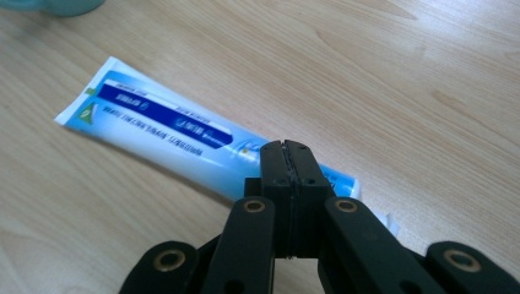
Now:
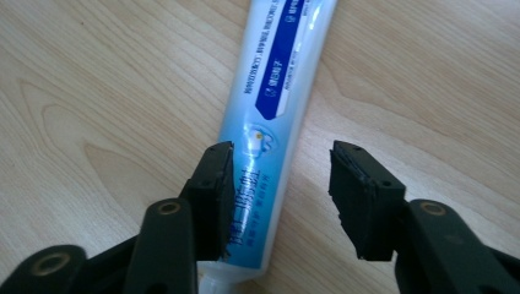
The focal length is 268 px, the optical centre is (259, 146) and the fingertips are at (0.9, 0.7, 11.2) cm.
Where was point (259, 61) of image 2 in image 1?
[174, 138]
